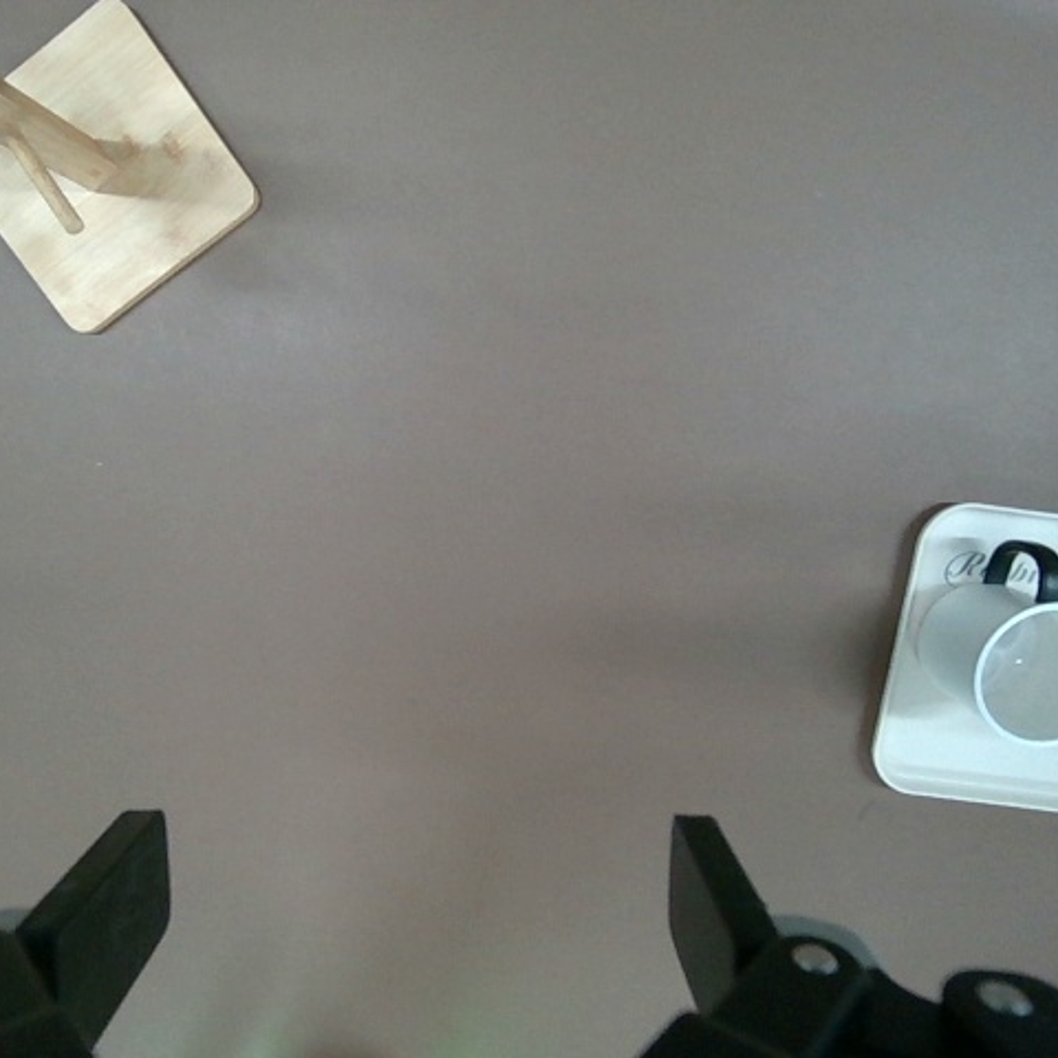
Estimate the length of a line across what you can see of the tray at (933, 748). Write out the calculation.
Real size ≈ 22.2 cm
Edges: (1018, 805), (1054, 514)
Size in pixels = sqrt((1054 - 1018)^2 + (805 - 514)^2) = 293 px
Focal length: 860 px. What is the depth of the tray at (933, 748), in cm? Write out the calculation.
Depth = focal length * real size / size in pixels = 860 * 22.2 / 293 = 65.2 cm
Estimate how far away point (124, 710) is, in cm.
64.5
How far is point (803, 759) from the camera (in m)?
0.642
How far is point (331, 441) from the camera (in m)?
0.609
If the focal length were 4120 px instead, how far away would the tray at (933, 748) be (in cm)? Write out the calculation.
Depth = focal length * real size / size in pixels = 4120 * 22.2 / 293 = 312.2 cm
